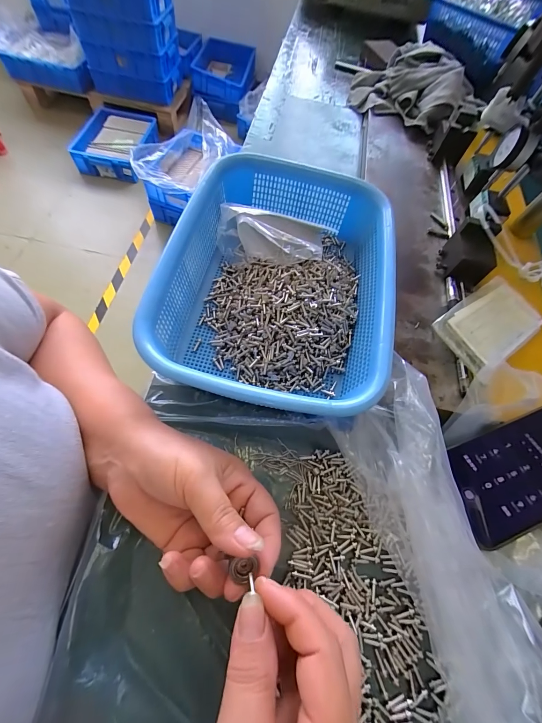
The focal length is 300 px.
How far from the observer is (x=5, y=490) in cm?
16.1

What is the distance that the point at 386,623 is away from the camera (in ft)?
0.74

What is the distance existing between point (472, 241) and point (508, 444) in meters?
0.22

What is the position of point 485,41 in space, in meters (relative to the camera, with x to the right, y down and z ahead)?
(0.422, -0.630, 0.592)

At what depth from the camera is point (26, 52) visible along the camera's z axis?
5.607ft

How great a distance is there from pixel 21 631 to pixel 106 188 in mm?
1891

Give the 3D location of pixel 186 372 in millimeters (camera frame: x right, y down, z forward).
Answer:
(-62, 8, 221)

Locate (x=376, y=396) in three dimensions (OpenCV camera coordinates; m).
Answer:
(0.080, 0.027, 0.226)

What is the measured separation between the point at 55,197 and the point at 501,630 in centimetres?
215.0

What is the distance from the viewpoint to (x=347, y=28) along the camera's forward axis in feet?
2.26

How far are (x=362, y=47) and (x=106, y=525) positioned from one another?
95.4 cm

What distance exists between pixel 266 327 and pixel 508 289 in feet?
0.98

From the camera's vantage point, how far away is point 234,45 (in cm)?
173.9

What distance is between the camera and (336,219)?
382 millimetres

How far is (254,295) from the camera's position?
306 millimetres

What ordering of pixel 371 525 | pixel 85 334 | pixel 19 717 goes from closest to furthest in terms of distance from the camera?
pixel 19 717 → pixel 371 525 → pixel 85 334

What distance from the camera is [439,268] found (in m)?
0.37

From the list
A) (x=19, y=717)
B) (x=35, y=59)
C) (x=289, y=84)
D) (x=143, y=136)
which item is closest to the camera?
(x=19, y=717)

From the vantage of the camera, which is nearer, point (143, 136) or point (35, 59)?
point (143, 136)

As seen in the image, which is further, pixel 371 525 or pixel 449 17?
pixel 449 17

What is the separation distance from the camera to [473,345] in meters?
0.30

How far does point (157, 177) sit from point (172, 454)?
4.389 feet

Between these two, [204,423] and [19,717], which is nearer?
[19,717]
